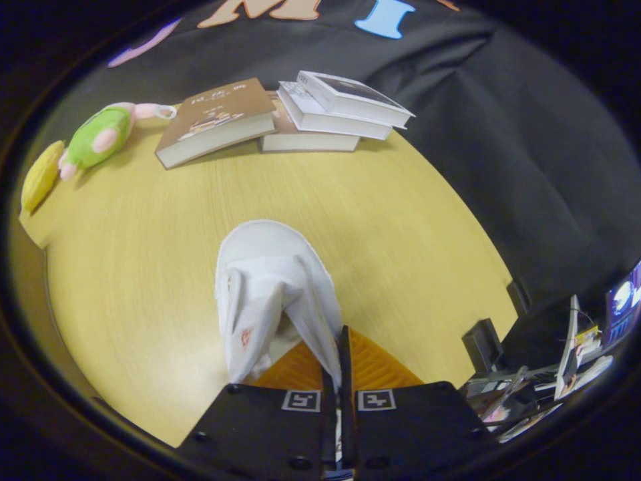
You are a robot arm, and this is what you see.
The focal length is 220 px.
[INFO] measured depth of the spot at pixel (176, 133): 226 mm
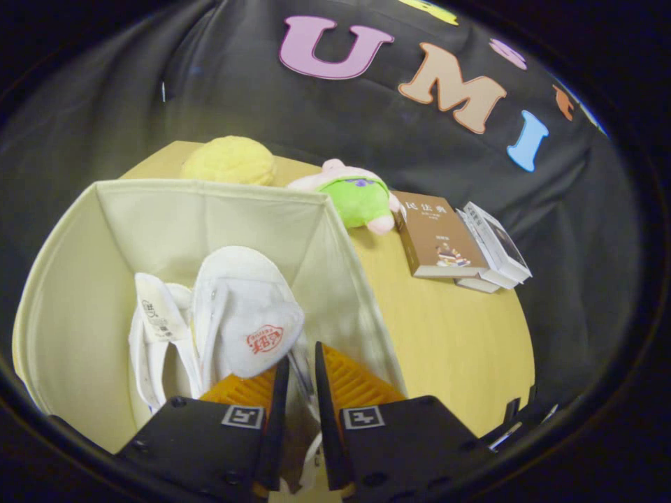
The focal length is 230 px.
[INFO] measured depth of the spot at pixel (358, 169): 400 mm
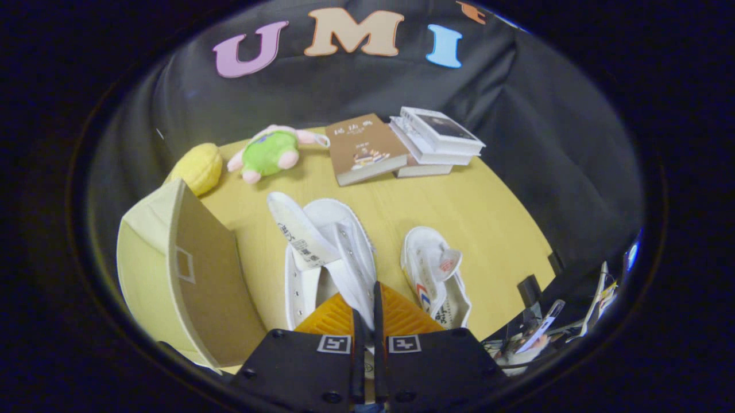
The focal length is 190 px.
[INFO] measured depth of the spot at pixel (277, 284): 250 mm
